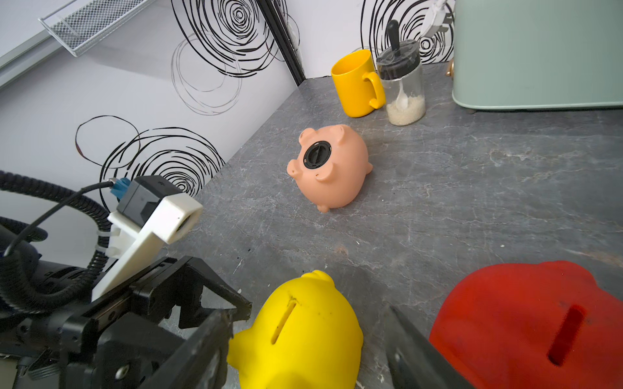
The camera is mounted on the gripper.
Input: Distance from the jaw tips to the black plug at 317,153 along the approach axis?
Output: I'd say 9.3 in.
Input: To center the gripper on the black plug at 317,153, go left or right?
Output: The answer is right.
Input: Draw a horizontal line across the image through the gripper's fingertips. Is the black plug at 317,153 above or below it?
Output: In the image, the black plug at 317,153 is above the gripper's fingertips.
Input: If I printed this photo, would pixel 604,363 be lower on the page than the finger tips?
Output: Yes.
